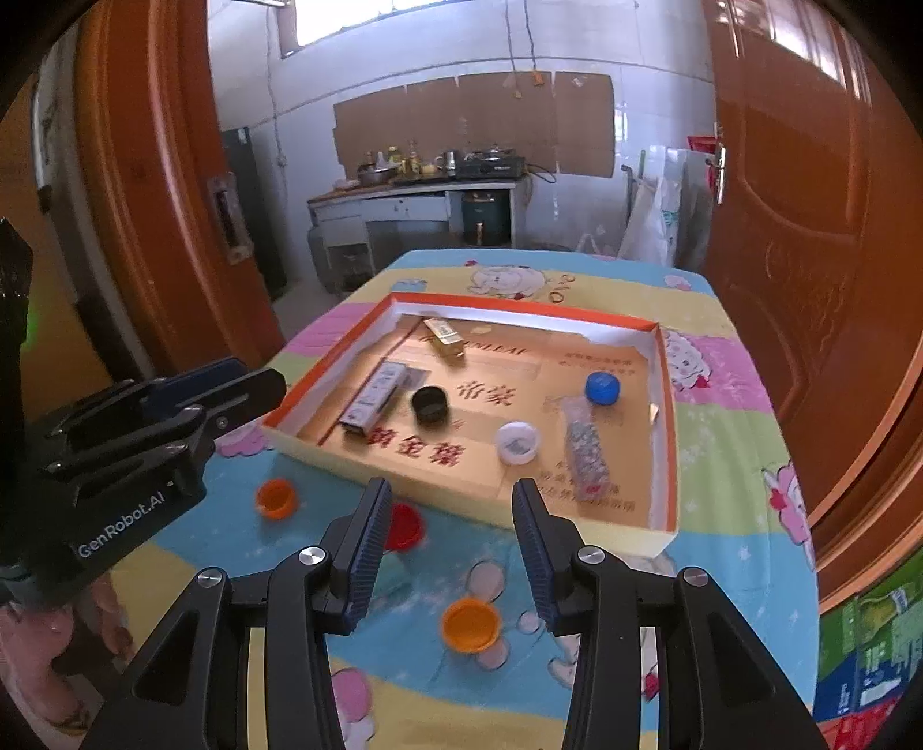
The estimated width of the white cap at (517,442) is 3 centimetres.
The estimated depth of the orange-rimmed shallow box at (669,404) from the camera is 23 centimetres.
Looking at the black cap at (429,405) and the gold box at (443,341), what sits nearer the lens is the black cap.
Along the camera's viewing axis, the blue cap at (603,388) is 27 centimetres out.
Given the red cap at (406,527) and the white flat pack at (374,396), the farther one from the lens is the white flat pack.
